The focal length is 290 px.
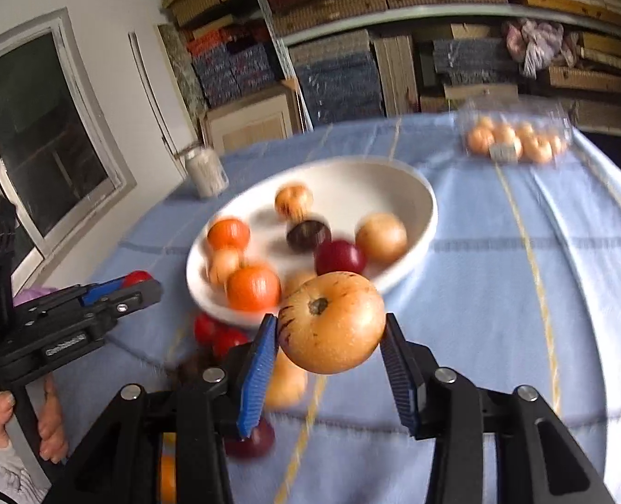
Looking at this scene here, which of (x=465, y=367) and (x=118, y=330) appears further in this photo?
(x=118, y=330)

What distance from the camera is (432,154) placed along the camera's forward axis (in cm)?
37.5

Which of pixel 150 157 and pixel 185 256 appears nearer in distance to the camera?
pixel 185 256

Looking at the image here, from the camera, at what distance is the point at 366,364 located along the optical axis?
180mm

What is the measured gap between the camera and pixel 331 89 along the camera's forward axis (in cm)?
121.8

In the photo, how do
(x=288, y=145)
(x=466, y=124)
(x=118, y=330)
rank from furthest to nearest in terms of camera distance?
(x=288, y=145), (x=466, y=124), (x=118, y=330)

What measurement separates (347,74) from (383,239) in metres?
1.247

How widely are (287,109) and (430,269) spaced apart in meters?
1.273

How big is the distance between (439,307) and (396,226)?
72mm

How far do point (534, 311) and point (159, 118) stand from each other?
1711 millimetres

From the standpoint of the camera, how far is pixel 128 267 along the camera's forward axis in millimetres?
402

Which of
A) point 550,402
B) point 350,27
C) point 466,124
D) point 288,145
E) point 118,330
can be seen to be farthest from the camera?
point 350,27

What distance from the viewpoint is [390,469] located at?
120 millimetres

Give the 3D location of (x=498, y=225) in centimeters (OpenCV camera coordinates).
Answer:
(18.2, -2.6, 23.2)

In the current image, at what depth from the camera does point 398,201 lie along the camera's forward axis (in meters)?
0.288

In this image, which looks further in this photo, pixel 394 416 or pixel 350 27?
pixel 350 27

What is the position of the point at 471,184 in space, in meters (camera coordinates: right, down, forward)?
(0.191, -0.081, 0.294)

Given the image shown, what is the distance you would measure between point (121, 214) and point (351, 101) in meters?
1.258

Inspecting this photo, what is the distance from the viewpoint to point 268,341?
0.102m

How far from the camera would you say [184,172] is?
4.969 feet

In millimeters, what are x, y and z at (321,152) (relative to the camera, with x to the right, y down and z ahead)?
(19, -184, 508)

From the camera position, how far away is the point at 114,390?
21.9 cm

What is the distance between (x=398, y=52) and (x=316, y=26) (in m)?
0.391
